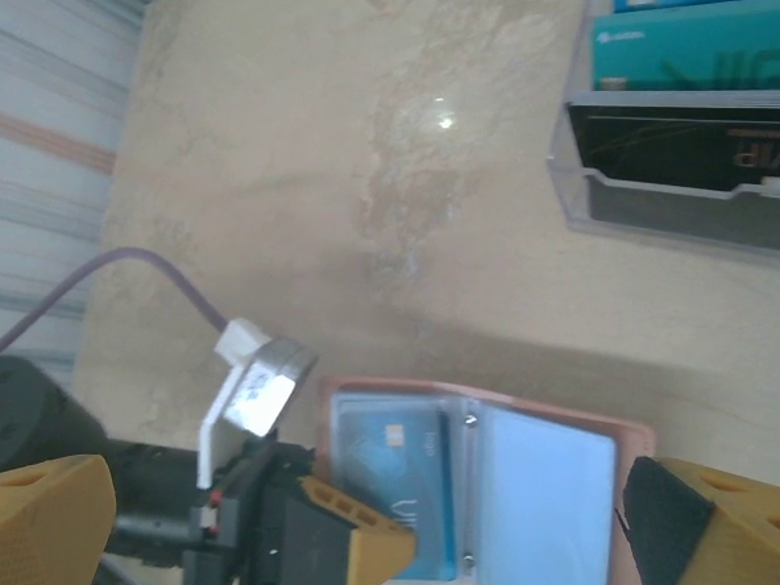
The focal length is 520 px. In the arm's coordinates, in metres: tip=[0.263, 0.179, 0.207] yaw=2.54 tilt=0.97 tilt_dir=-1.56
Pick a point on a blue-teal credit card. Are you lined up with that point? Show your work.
Blue-teal credit card: pixel (390, 447)
Going straight down, the gripper lands at: (611, 458)
Offset right in the picture ≈ -0.097 m
Offset up in the picture ≈ 0.004 m
Picture right, in the arm's axes = (cos(yaw), sin(yaw)) = (cos(2.54), sin(2.54)) = (-0.824, 0.566)
Picture up, in the arm's axes = (-sin(yaw), cos(yaw)) = (-0.566, -0.824)
Move = offset right × picture right + offset up × picture up = -0.097 × (-0.824, 0.566) + 0.004 × (-0.566, -0.824) = (0.078, -0.058) m
New position = tip + move = (0.263, 0.179) + (0.078, -0.058) = (0.341, 0.121) m
Distance to move = √(0.078² + (-0.058)²) = 0.097 m
Lined up (within 0.02 m)? 0.097 ≥ 0.02, so no
